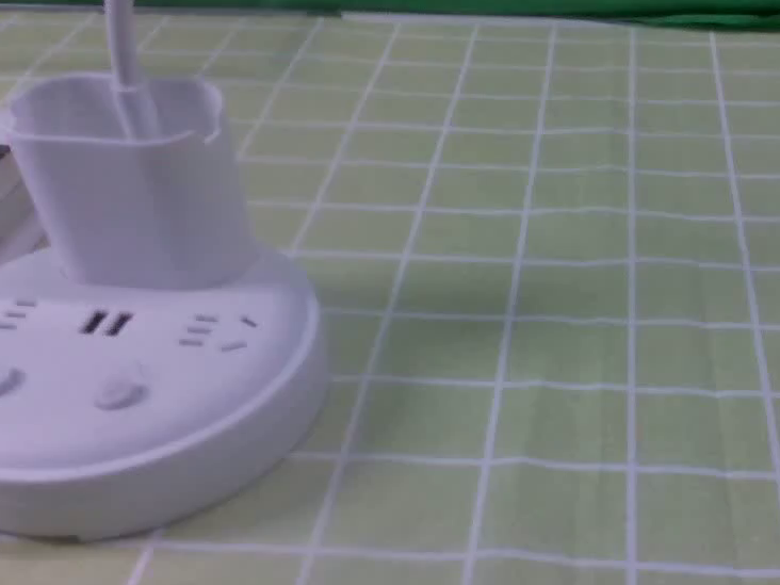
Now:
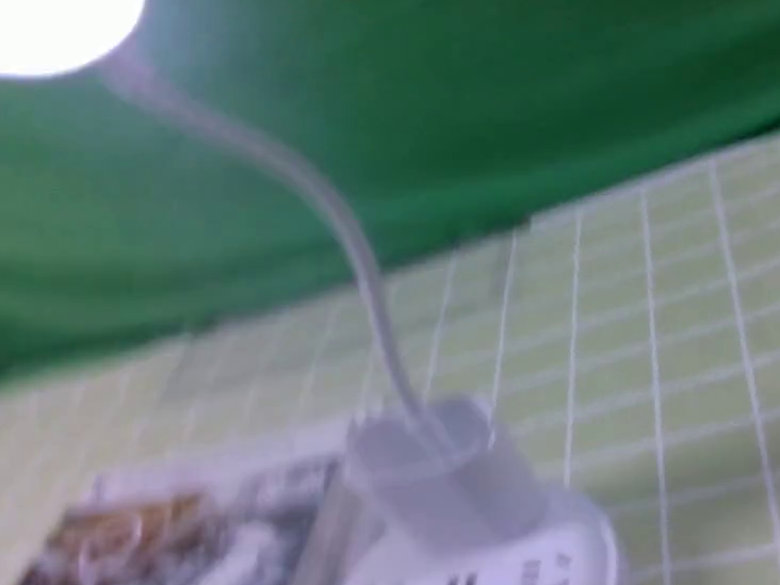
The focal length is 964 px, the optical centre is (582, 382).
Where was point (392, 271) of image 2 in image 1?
[162, 7]
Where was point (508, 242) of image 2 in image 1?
[311, 23]
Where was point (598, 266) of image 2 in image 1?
[399, 79]
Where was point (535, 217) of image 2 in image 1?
[350, 13]
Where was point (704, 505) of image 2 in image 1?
[431, 326]
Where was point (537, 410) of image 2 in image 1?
[279, 190]
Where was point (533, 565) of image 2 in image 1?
[208, 320]
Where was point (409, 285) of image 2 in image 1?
[178, 28]
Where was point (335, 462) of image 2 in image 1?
[7, 149]
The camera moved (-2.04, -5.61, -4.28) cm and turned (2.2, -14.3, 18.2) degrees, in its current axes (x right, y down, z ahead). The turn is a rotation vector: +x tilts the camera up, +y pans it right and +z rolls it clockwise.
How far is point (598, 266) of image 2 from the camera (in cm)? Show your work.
Same point in image 1: (399, 79)
Lens distortion: small
Without the rotation = (399, 79) rotated by (-2.2, 14.3, -18.2) degrees = (562, 158)
Shift in y = 158 - 266 = -108 px
Pixels from centre = 158 - 382 = -224 px
Depth = (focal length * move down - pixels from centre * move ahead) / shift = (964 * (-5.61) - (-224) * (-4.28)) / (-108) = (-5408.04 - 958.72) / (-108) = -6366.76 / (-108) = 59.0 cm
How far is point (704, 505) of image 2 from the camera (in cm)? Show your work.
Same point in image 1: (431, 326)
Lens distortion: small
Without the rotation = (431, 326) rotated by (-2.2, 14.3, -18.2) degrees = (665, 375)
Shift in y = 375 - 505 = -130 px
Pixels from centre = 375 - 382 = -7 px
Depth = (focal length * move down - pixels from centre * move ahead) / shift = (964 * (-5.61) - (-7) * (-4.28)) / (-130) = (-5408.04 - 29.96) / (-130) = -5438 / (-130) = 41.8 cm
